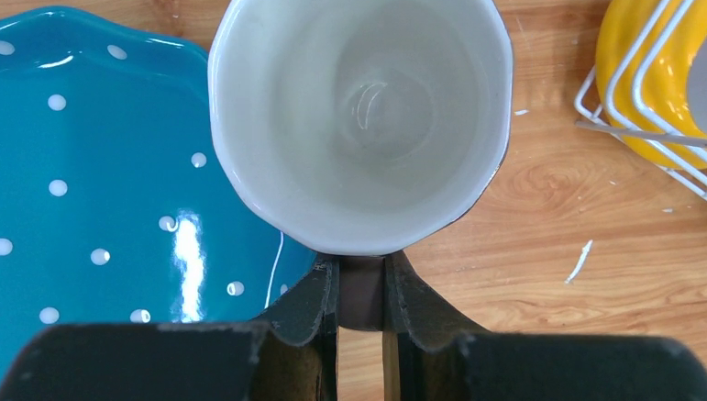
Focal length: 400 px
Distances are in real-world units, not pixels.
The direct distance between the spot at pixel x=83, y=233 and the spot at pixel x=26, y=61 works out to 76 mm.
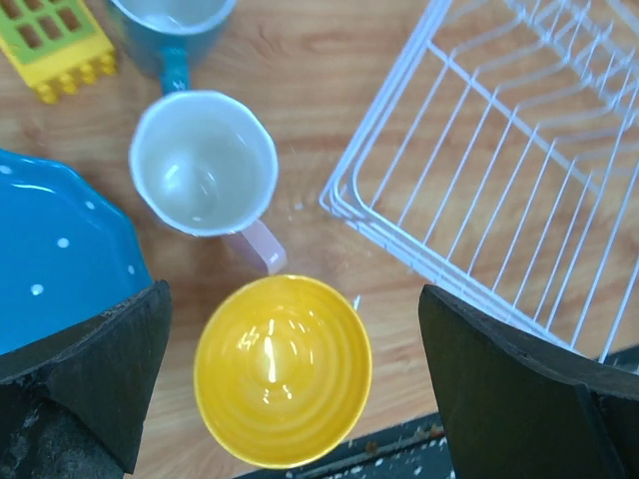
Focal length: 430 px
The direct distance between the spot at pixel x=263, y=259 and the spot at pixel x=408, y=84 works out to 268 mm.
